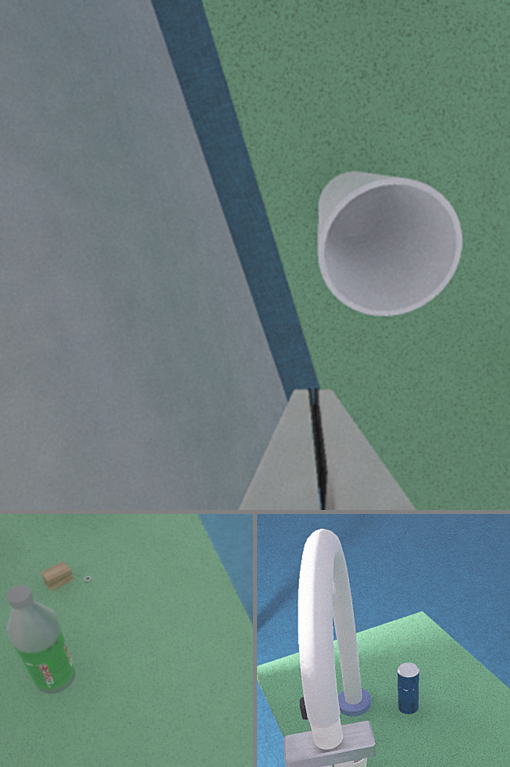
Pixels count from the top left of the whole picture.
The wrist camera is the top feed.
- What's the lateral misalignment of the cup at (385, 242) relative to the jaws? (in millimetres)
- I'd say 63 mm to the right.
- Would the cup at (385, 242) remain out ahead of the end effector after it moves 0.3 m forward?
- no
